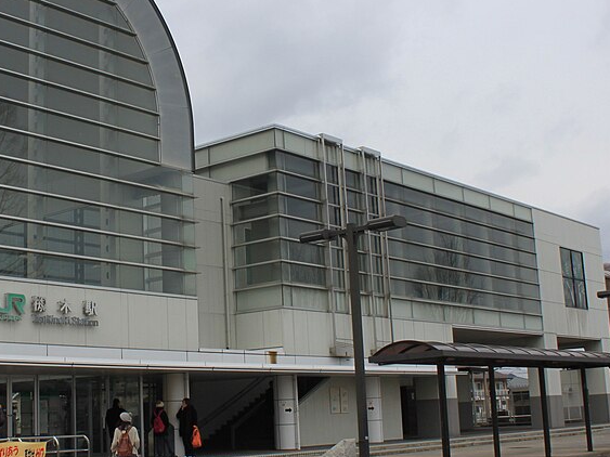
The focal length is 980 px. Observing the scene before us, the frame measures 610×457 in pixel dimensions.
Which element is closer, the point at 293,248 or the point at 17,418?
the point at 17,418

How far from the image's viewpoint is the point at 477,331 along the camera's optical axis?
50.1 m

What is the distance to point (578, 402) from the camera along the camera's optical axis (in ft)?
210

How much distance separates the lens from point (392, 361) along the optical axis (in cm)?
2278

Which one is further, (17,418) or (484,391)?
(484,391)

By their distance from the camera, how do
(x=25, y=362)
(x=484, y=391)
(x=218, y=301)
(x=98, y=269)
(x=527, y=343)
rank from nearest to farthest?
(x=25, y=362) → (x=98, y=269) → (x=218, y=301) → (x=527, y=343) → (x=484, y=391)

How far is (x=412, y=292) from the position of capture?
44901mm

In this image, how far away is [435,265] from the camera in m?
46.9

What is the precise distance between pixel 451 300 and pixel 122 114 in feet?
67.8

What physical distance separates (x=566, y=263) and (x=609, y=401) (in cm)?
973

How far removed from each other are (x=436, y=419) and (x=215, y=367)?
17.9 m

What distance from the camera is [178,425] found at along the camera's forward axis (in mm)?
30267

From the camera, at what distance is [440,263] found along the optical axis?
4757cm

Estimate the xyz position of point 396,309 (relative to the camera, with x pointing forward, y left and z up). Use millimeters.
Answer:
(43453, -3965, -3544)

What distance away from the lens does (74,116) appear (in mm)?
31671

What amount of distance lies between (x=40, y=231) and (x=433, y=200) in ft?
78.5

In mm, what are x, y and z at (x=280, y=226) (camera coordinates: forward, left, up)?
(38497, 994, 65)

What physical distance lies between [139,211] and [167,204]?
57.9 inches

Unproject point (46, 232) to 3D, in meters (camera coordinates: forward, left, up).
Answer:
(29.46, 7.95, -0.12)

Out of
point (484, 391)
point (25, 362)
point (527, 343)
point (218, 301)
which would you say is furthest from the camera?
point (484, 391)

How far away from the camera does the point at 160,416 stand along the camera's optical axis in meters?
28.2

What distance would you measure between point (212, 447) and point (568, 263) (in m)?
29.4
